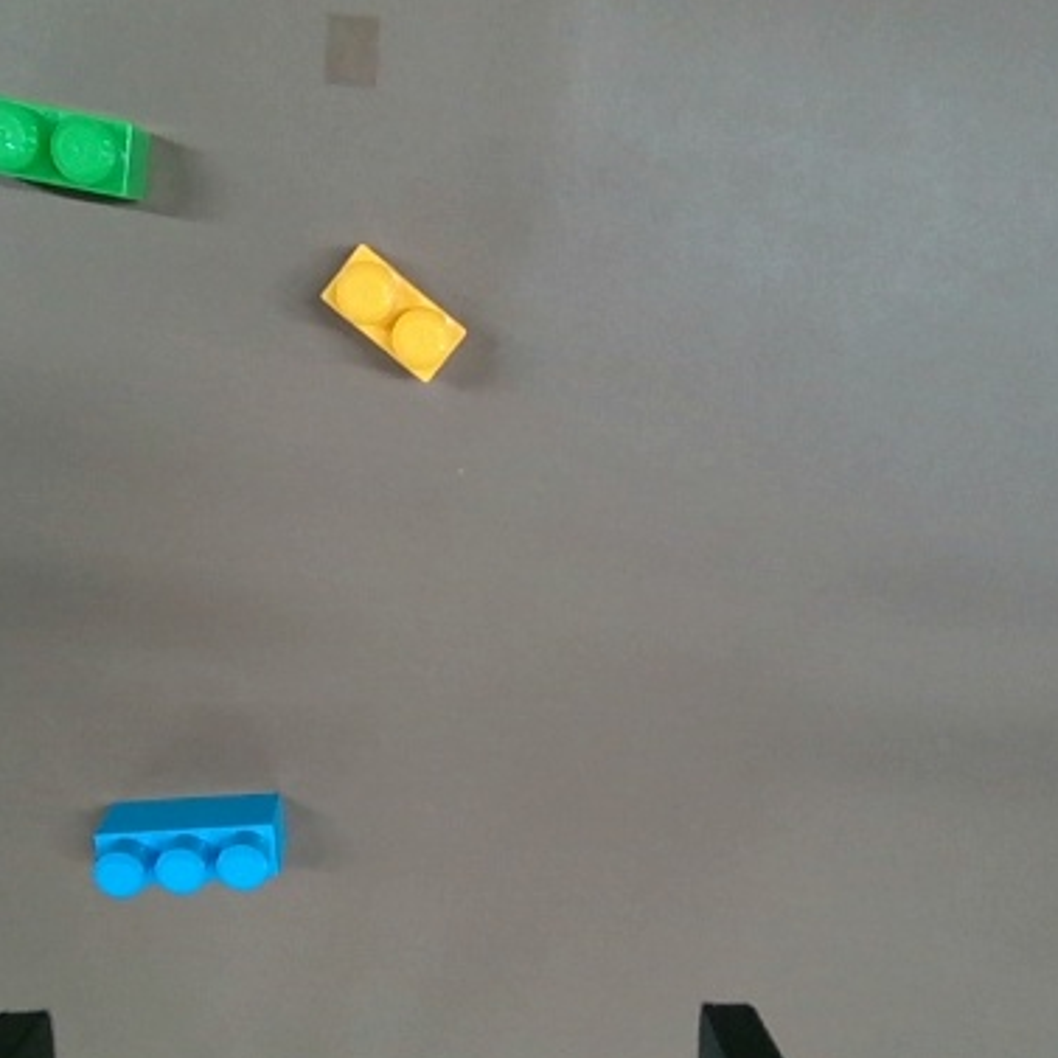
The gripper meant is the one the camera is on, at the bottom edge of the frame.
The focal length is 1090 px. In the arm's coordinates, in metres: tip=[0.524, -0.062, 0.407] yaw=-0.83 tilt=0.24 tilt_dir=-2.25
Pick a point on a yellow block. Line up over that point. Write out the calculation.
Yellow block: pixel (391, 310)
Going straight down, the gripper lands at: (399, 476)
Gap right in the picture ≈ 0.000 m
Gap up in the picture ≈ 0.084 m
Picture right, in the arm's axes = (cos(yaw), sin(yaw)) = (cos(-0.83), sin(-0.83)) = (0.675, -0.738)
Picture up, in the arm's axes = (-sin(yaw), cos(yaw)) = (0.738, 0.675)
Move = gap right · picture right + gap up · picture up = 0.000 · (0.675, -0.738) + 0.084 · (0.738, 0.675) = (0.062, 0.057) m
Target = tip + move = (0.524, -0.062) + (0.062, 0.057) = (0.586, -0.005) m
Length of the move = √(0.062² + 0.057²) = 0.084 m
Already lined up (within 0.02 m)? 0.084 ≥ 0.02, so no
